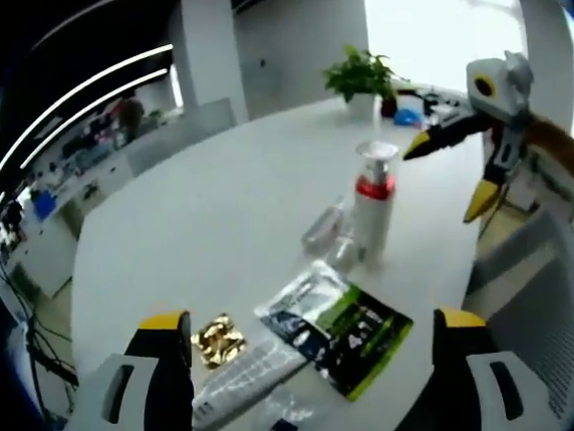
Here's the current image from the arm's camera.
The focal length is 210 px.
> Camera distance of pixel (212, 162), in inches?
27.7 inches
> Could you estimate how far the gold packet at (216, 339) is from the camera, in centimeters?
22.4 centimeters
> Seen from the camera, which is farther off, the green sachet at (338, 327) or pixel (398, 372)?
the green sachet at (338, 327)
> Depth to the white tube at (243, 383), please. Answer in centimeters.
16.1 centimeters
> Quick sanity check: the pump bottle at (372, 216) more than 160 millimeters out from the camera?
yes
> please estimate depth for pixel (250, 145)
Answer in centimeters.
77.7 centimeters
